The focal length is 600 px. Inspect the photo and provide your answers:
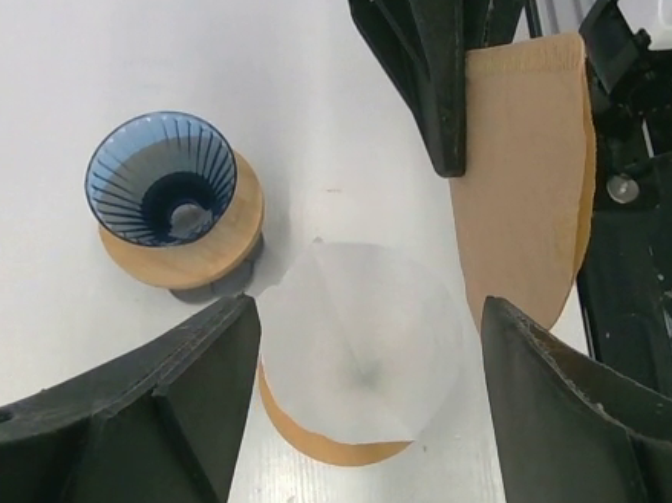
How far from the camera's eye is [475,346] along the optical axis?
495 mm

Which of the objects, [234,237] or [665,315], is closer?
[234,237]

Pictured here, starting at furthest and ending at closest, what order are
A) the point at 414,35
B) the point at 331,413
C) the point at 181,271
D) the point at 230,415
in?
the point at 181,271 > the point at 331,413 > the point at 414,35 > the point at 230,415

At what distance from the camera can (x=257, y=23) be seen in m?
0.628

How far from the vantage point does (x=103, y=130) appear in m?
0.587

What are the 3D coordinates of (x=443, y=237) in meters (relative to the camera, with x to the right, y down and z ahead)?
(0.096, -0.012, 0.531)

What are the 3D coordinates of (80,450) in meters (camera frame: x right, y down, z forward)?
(-0.028, 0.022, 0.068)

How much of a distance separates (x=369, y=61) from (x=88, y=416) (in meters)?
0.574

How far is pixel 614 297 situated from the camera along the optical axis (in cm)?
50.2

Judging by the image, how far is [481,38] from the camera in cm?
18.3

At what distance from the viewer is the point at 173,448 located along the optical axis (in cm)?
9.5

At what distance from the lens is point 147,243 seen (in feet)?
1.270

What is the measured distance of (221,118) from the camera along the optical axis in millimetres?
586

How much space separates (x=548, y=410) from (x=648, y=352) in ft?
1.533

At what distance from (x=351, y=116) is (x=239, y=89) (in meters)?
0.115

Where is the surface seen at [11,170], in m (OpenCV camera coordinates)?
(-0.299, -0.075, 0.576)

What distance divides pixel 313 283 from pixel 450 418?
0.212 meters

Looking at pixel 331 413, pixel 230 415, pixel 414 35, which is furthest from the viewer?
pixel 331 413

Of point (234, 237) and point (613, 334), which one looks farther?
point (613, 334)

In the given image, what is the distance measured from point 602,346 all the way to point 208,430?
454 millimetres

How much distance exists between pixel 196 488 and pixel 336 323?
21.7cm

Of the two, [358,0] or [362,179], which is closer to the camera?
[358,0]

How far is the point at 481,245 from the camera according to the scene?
0.675 feet
